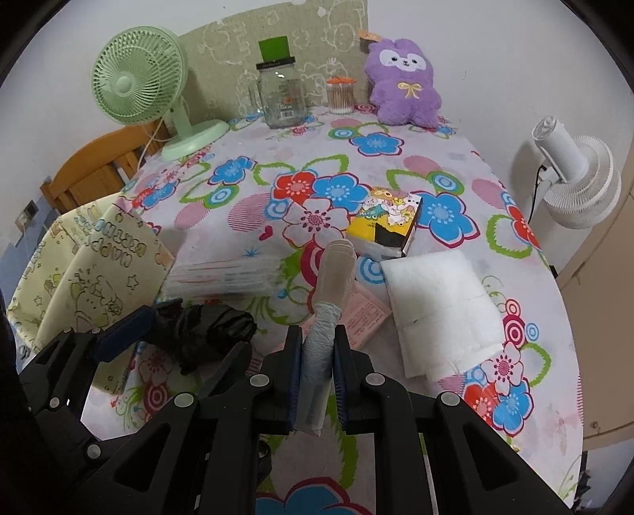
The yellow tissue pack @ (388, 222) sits 189 mm from the camera.
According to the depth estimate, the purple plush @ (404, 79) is 311 mm from the camera.
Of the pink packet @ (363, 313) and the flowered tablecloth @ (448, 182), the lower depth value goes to the pink packet.
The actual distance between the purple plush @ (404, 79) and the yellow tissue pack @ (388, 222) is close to 339 mm.
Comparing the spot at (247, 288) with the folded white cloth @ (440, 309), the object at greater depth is the spot at (247, 288).
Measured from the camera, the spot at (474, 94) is 377 mm away.
